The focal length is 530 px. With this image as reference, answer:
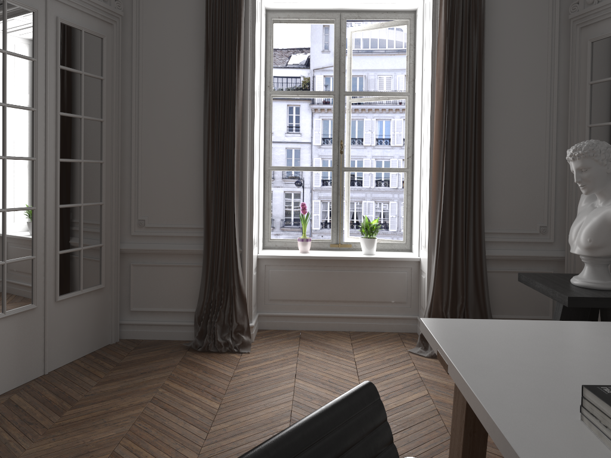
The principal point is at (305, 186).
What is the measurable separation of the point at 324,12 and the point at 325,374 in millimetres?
3312

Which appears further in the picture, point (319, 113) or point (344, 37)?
point (319, 113)

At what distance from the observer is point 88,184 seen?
4.08 meters

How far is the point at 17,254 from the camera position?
11.3 ft

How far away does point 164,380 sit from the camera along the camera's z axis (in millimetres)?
3620

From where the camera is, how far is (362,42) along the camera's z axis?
26.1ft

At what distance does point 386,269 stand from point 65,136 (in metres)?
2.90

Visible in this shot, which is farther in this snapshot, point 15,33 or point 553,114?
point 553,114

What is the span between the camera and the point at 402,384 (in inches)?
142

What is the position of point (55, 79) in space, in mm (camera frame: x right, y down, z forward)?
(-1769, -754, 3728)

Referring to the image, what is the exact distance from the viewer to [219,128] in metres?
4.43

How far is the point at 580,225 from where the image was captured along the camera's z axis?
3.33 m

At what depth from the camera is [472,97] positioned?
14.0 feet

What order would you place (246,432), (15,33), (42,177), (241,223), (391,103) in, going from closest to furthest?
(246,432) < (15,33) < (42,177) < (241,223) < (391,103)

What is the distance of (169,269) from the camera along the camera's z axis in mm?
4504

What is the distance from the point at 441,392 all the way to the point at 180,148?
9.09ft

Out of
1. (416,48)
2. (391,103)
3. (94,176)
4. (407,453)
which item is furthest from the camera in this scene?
(391,103)

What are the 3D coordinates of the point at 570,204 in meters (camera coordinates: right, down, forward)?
(2.15, 0.15, 4.28)

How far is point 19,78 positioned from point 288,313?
114 inches

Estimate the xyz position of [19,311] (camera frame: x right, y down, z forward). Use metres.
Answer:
(-1.87, 0.82, 3.45)

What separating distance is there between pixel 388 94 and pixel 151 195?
7.86 feet

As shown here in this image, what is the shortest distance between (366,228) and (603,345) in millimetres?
2865

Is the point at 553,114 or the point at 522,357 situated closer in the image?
the point at 522,357
